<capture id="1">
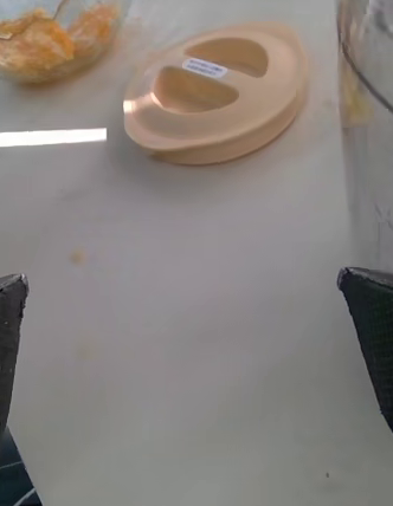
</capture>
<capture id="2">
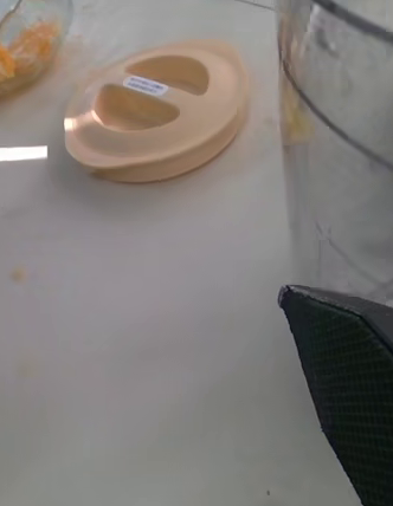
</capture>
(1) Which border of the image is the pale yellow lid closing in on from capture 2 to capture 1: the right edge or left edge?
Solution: Right edge.
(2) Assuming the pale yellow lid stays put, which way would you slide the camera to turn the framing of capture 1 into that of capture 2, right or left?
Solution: Right.
